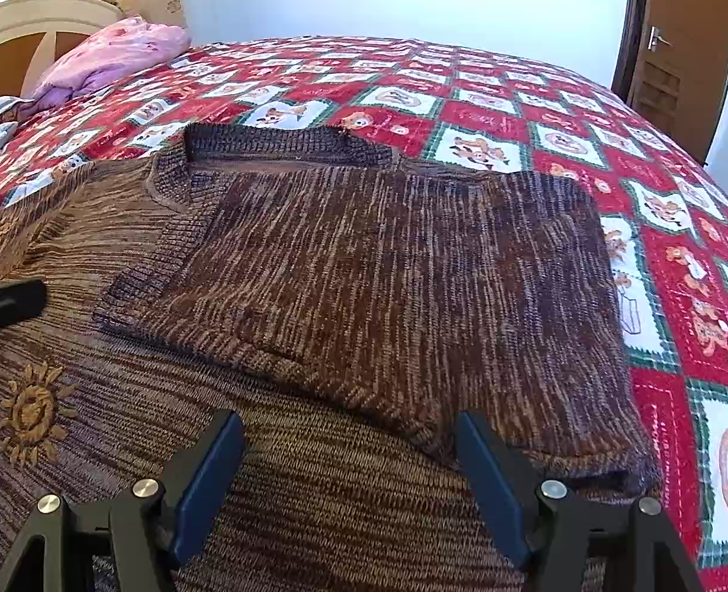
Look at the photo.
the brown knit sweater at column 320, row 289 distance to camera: 150 millimeters
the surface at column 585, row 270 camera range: 160 millimeters
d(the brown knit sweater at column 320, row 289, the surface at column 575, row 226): 145 millimeters
